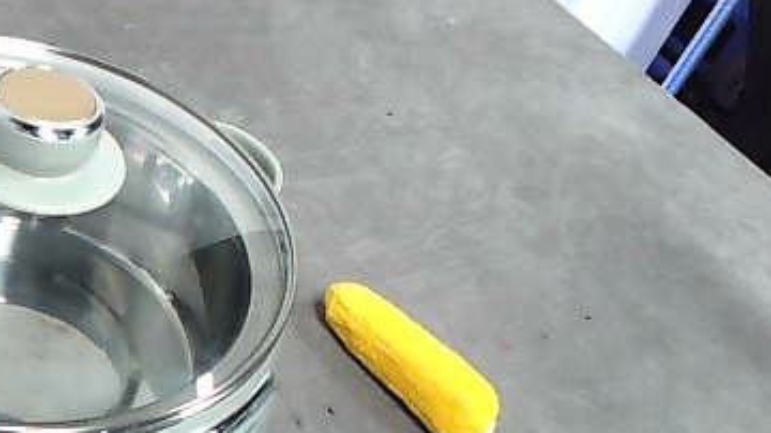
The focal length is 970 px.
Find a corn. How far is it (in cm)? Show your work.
Position in the image: (435, 382)
Edge pixels: (384, 385), (433, 336)
Size in the image = √((433 − 384)² + (385 − 336)²) = 69 px
True size ≈ 4.1 cm
Distance from the camera = focal length × true size / size in the image = 970 × 4.1 / 69 = 57.6 cm
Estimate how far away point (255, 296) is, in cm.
43.0
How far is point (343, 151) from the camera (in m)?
0.770
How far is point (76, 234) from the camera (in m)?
0.496
